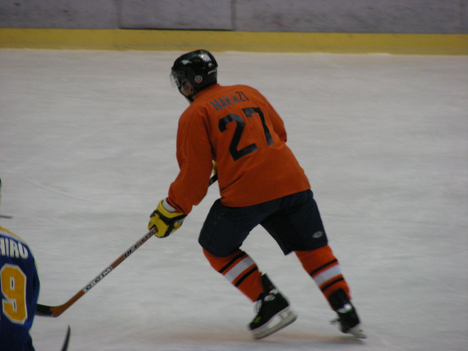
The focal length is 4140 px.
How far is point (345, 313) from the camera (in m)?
22.395
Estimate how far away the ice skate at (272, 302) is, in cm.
2245.0
